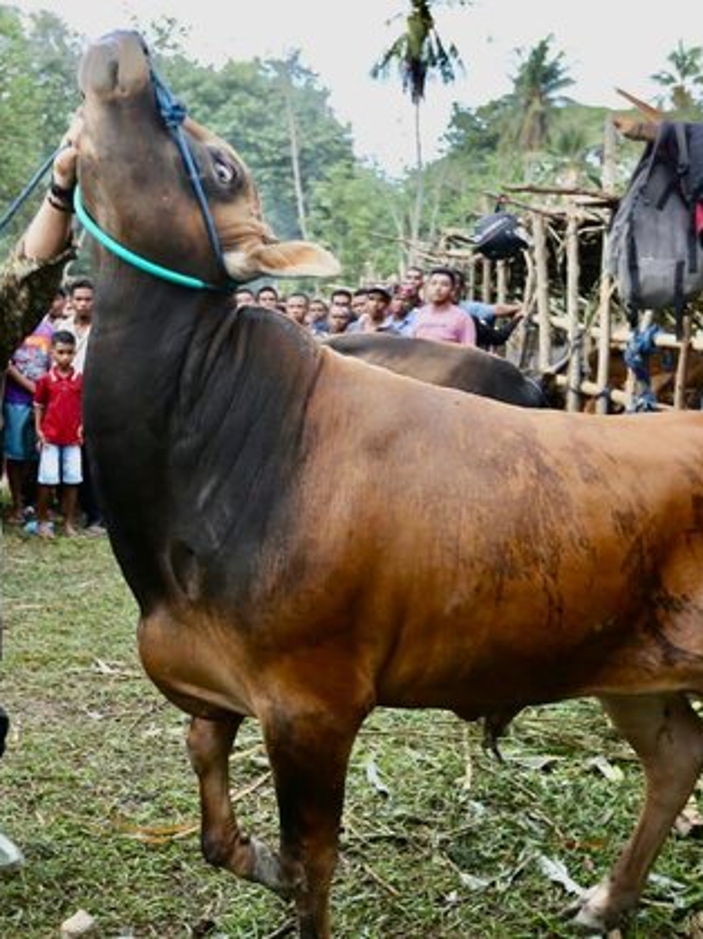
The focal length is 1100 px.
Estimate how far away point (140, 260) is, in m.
2.346
